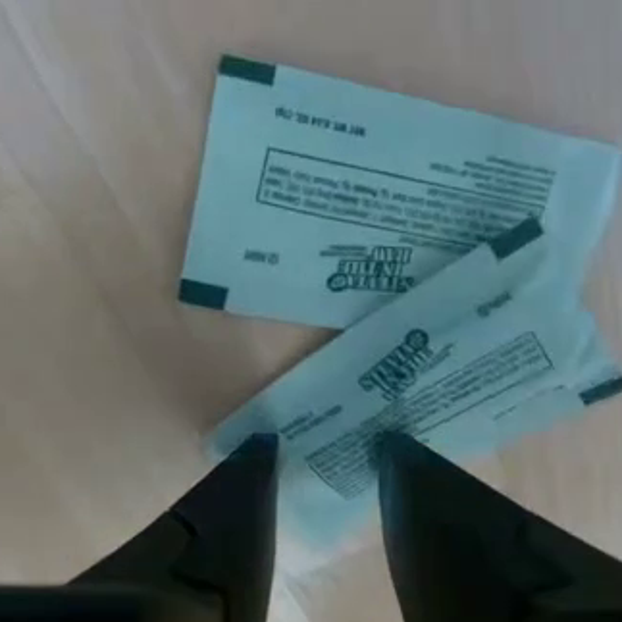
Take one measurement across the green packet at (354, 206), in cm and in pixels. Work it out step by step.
Real span ≈ 5.8 cm
Edge pixels: (200, 179), (593, 249)
Span in the image = √((593 - 200)² + (249 - 179)²) = 399 px
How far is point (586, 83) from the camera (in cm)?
8.0
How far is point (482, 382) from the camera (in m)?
0.099
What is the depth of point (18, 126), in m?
0.075
